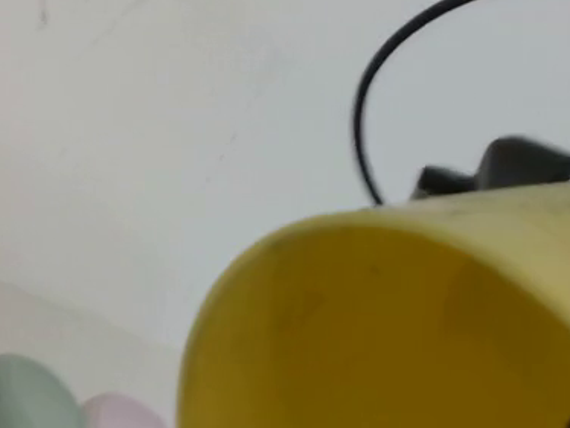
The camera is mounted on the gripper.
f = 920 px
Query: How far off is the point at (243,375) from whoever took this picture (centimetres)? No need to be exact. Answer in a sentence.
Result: The distance between the lens and the point at (243,375) is 17 centimetres.
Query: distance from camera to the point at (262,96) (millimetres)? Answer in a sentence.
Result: The estimated depth of the point at (262,96) from the camera is 713 millimetres.
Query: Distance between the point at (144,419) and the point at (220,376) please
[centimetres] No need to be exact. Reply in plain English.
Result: Straight-line distance, the point at (144,419) to the point at (220,376): 30 centimetres.
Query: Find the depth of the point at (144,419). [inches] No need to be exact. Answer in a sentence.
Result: The point at (144,419) has a depth from the camera of 17 inches.
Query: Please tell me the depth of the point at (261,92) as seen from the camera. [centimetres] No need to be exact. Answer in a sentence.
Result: The estimated depth of the point at (261,92) from the camera is 71 centimetres.
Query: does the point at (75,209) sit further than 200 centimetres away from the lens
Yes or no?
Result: No.
